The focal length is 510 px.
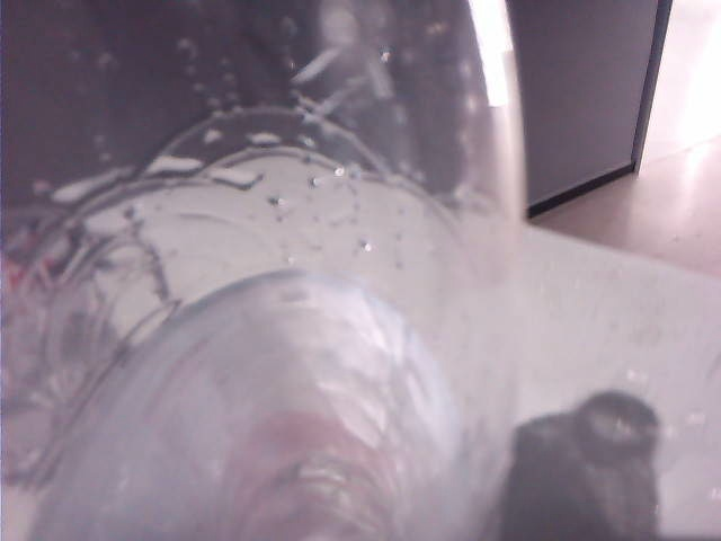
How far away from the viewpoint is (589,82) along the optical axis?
1736mm

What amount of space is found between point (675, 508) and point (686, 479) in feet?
0.052

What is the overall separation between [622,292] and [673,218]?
6.078ft

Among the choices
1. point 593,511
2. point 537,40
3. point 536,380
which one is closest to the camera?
point 593,511

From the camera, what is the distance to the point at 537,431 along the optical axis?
0.779 feet

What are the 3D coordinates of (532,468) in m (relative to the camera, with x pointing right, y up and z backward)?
(0.071, -0.086, -0.222)

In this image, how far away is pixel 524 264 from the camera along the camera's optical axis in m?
0.353

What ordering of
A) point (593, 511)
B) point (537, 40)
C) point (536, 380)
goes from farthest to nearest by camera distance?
1. point (537, 40)
2. point (536, 380)
3. point (593, 511)

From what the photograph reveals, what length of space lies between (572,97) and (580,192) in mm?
415

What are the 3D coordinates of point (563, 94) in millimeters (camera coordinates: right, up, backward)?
(648, 575, -1694)

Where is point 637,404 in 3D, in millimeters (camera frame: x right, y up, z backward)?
(129, -64, -245)

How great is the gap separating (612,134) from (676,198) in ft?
1.210

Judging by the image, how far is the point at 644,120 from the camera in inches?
78.25

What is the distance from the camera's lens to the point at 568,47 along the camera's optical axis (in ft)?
5.273

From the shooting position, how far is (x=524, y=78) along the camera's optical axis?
1.566 m

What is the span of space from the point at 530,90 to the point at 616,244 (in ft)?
2.016

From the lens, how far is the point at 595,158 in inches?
76.98

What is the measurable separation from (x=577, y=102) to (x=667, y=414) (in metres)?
1.734

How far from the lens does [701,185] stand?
2.067 m

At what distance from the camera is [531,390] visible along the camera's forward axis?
25.8 cm

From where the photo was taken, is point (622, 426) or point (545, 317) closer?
point (622, 426)

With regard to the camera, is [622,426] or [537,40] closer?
[622,426]

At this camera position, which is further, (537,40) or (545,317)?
(537,40)
